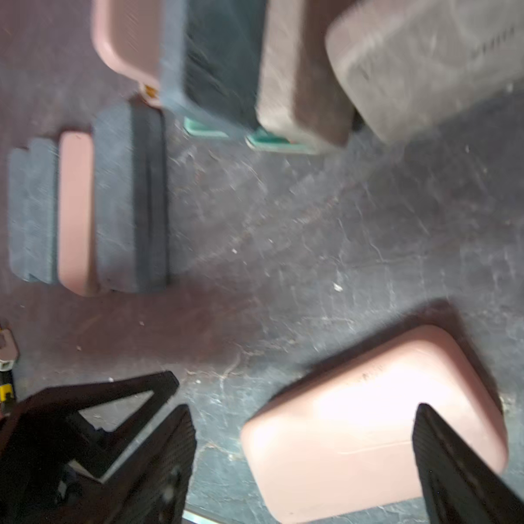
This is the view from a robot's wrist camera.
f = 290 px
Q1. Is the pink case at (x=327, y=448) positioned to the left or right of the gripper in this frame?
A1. Right!

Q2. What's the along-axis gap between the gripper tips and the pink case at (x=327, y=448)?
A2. Close to 0.051m.

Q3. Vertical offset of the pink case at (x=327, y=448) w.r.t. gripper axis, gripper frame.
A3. Just 0.092m down.

